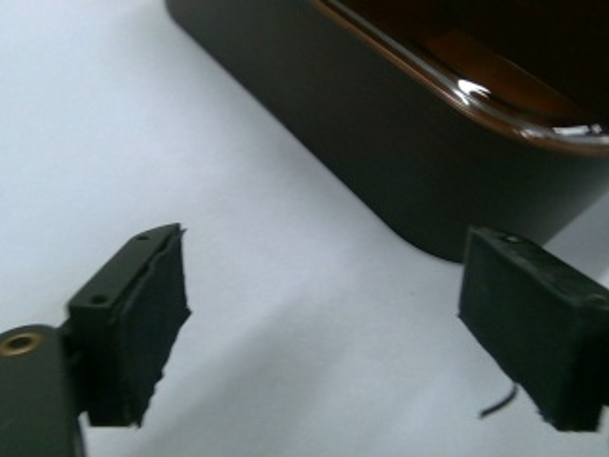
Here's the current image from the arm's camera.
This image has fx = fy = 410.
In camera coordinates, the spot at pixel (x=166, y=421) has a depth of 12.2 cm.
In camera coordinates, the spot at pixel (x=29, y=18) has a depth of 22.1 cm.
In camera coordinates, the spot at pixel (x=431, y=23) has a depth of 23.8 cm.
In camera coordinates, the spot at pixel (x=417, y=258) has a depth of 15.9 cm.
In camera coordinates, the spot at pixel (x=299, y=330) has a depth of 14.1 cm.
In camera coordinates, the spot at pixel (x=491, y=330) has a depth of 8.5 cm.
